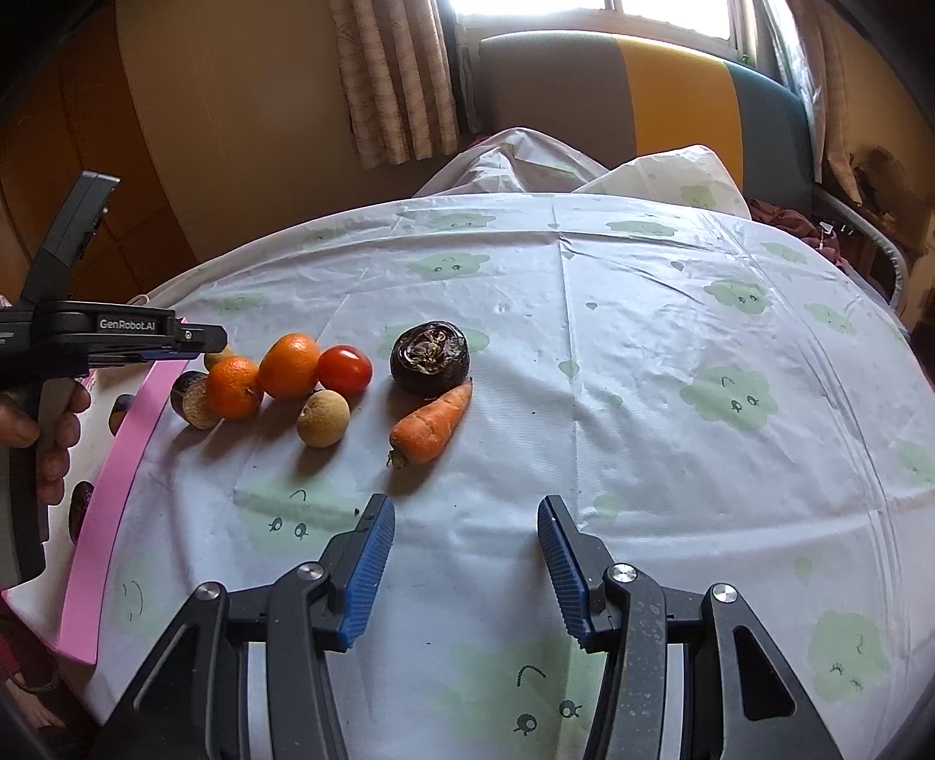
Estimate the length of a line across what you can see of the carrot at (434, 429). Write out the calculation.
Actual size: about 2.0 cm
Opposite edges: (421, 407), (445, 447)
Size in pixels = sqrt((445 - 421)^2 + (447 - 407)^2) = 47 px
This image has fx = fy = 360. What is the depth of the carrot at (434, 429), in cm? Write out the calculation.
Depth = focal length * actual size / size in pixels = 360 * 2.0 / 47 = 15.3 cm
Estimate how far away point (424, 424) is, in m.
0.148
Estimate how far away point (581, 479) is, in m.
0.139
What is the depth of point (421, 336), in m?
0.181
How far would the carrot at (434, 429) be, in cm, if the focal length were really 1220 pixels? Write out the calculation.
Depth = focal length * actual size / size in pixels = 1220 * 2.0 / 47 = 51.9 cm
